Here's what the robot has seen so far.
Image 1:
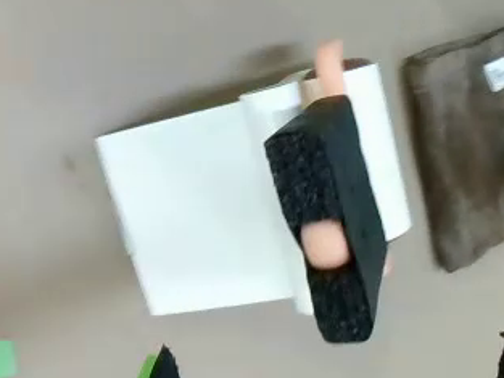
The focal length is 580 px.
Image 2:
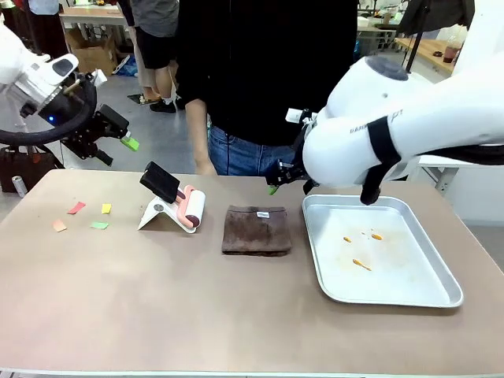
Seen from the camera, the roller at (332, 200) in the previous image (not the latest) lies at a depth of 8 inches.
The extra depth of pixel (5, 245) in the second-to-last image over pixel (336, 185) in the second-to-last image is 3 inches.
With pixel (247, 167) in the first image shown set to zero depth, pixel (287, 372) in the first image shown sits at 4 inches.
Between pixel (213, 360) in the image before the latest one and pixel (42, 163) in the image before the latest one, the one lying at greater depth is pixel (213, 360) in the image before the latest one.
